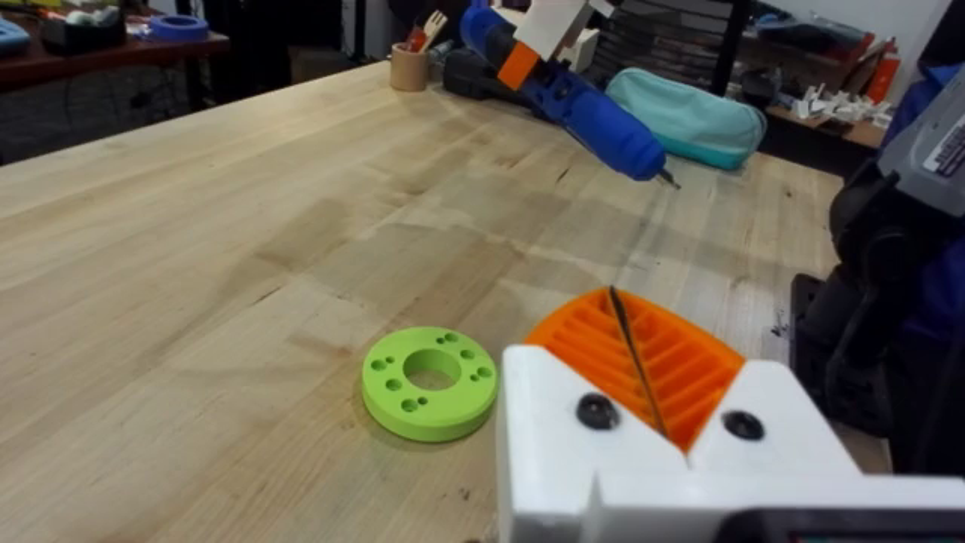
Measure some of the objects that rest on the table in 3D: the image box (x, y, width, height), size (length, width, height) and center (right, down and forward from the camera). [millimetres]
- green round disc: [362, 327, 136, 115], [82, 79, 20], [-34, 74, 351] mm

